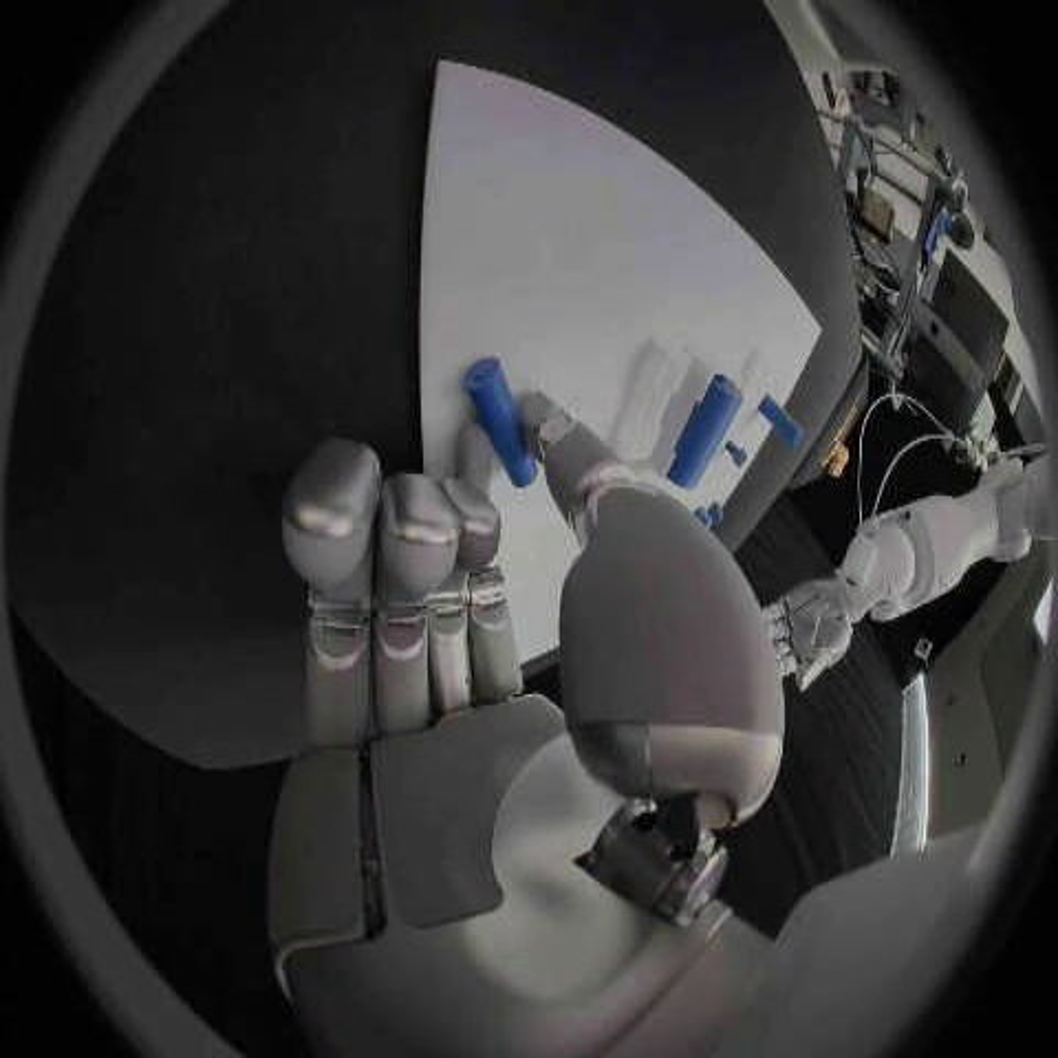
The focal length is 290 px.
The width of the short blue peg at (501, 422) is 1.8 cm.
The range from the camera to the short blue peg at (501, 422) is 11.7 cm.
